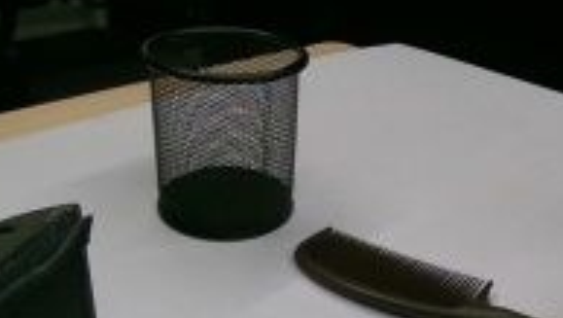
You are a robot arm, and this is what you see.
The comb at [485, 316] is how far from the camera?
Approx. 0.291 meters.
The spot at [109, 80] is how far from the camera?
Approx. 1.217 meters.
The cup at [226, 132] is how far from the camera?
Approx. 0.339 meters.
The spot at [80, 121] is how far from the camera?
Approx. 0.557 meters.
The spot at [351, 51] is how far from the camera?
Approx. 0.726 meters.
The spot at [316, 191] is how far from the camera?
Approx. 0.426 meters.
